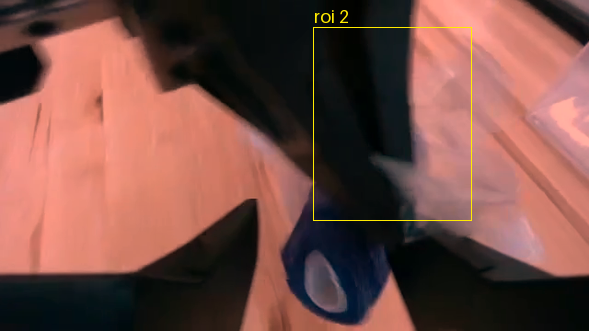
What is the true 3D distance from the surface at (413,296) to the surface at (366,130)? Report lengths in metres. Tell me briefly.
Around 0.049 m.

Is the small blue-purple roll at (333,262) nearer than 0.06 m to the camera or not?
Nope.

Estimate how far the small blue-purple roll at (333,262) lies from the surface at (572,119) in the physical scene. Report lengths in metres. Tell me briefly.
They're about 0.316 m apart.

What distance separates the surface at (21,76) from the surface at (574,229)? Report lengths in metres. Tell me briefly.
0.340 m or so.

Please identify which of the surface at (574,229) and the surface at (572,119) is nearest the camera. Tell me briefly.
Pretty sure it's the surface at (574,229).

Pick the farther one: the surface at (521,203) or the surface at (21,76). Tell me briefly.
I'd go with the surface at (521,203).

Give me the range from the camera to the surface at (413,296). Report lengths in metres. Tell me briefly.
Close to 0.084 m.

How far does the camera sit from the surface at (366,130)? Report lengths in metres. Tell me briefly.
0.073 m, roughly.

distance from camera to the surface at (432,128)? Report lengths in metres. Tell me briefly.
It's roughly 0.282 m from the lens.

